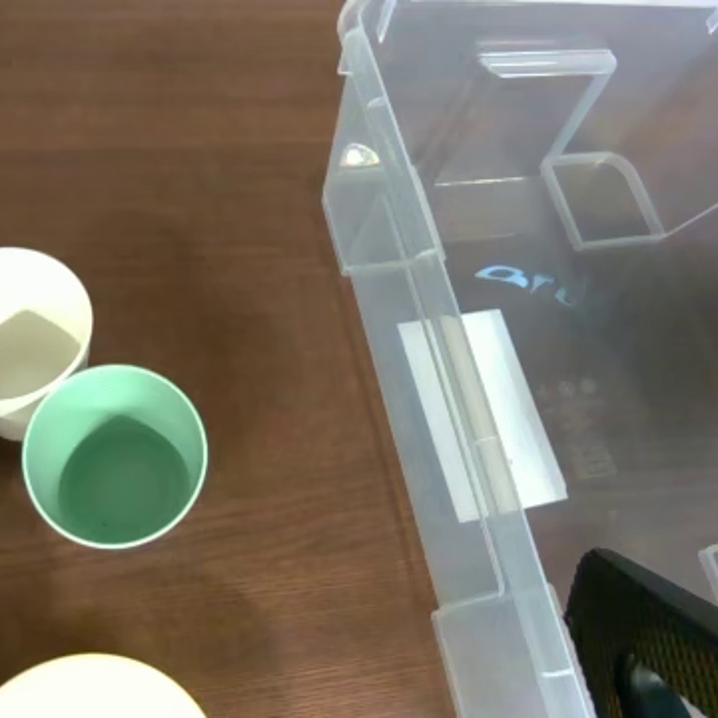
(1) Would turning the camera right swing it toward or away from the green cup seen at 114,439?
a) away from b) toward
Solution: a) away from
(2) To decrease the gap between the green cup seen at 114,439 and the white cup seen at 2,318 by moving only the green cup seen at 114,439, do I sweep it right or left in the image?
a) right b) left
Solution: b) left
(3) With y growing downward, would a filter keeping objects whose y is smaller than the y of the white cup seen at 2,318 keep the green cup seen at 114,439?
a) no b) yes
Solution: a) no
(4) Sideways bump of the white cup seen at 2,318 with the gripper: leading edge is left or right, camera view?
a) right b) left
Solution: b) left
